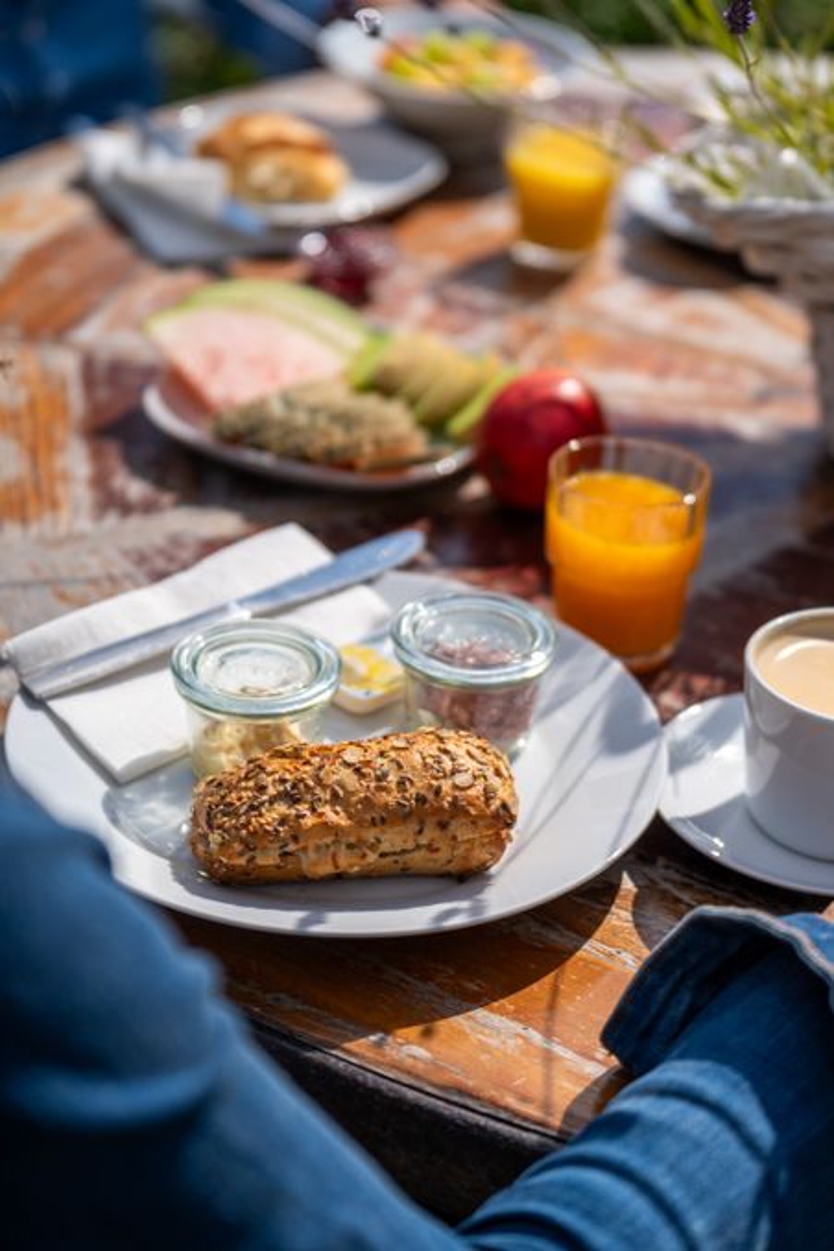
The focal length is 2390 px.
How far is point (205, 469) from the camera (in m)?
1.26
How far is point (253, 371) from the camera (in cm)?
130.0
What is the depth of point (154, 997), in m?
0.72
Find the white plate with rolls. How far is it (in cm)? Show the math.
Location: (362, 154)
Edge pixels: (166, 131), (436, 183)
Size in pixels = sqrt((436 - 166)**2 + (183 - 131)**2) = 275 px
Actual size ~ 18.6 cm
Depth = focal length * actual size / size in pixels = 2390 * 18.6 / 275 = 161.7 cm
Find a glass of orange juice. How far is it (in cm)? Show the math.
Location: (626, 541)
Edge pixels: (622, 440), (631, 668)
Size in pixels = sqrt((631 - 622)**2 + (668 - 440)**2) = 228 px
Actual size ~ 10.7 cm
Depth = focal length * actual size / size in pixels = 2390 * 10.7 / 228 = 112.2 cm
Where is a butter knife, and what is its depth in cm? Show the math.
Location: (231, 611)
Edge pixels: (28, 689), (423, 541)
Size in pixels = sqrt((423 - 28)**2 + (689 - 541)**2) = 422 px
Actual size ~ 19.3 cm
Depth = focal length * actual size / size in pixels = 2390 * 19.3 / 422 = 109.3 cm
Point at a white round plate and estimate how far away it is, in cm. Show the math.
Location: (283, 469)
Edge pixels: (146, 414), (452, 476)
Size in pixels = sqrt((452 - 146)**2 + (476 - 414)**2) = 312 px
Actual size ~ 16.3 cm
Depth = focal length * actual size / size in pixels = 2390 * 16.3 / 312 = 124.9 cm
